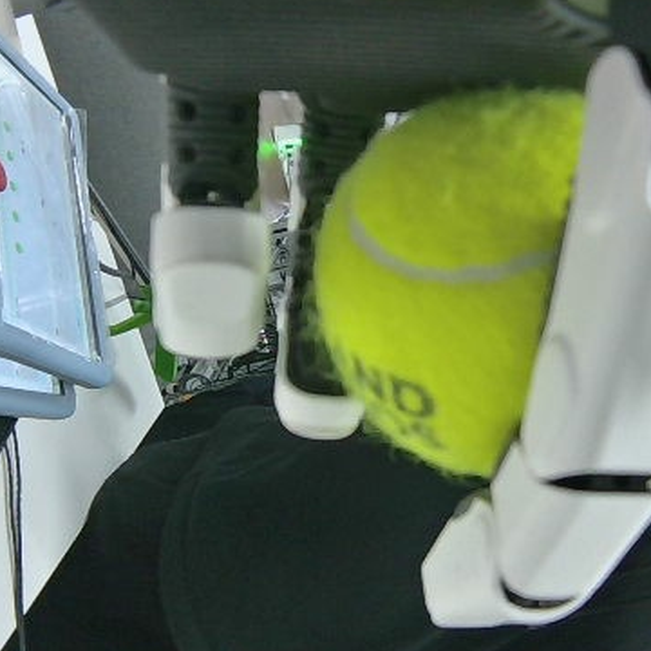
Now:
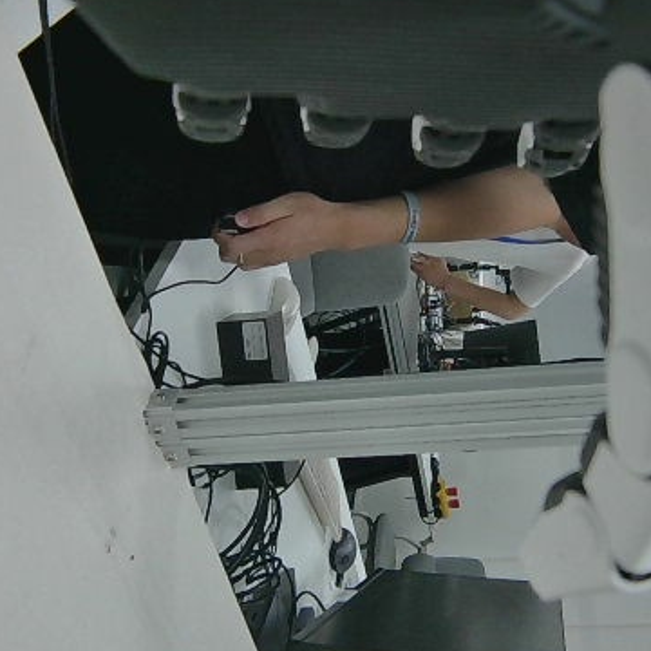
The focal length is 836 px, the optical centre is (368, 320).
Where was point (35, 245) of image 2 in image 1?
out of view
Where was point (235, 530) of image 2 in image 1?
out of view
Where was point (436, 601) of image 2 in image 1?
out of view
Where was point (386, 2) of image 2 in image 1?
on the gripper
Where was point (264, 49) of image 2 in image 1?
on the gripper
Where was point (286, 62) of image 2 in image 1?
on the gripper
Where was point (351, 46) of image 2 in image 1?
on the gripper
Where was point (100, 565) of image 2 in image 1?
out of view
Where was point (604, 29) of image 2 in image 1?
on the gripper
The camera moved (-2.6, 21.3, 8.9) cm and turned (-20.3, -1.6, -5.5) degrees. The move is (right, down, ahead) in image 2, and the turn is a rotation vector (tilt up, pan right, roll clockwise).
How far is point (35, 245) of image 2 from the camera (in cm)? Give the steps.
Same point in image 1: out of view, so can't triangulate
Depth ≈ 54.6 cm
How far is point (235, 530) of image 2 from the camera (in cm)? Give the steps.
Same point in image 1: out of view, so can't triangulate
Depth ≈ 105.6 cm
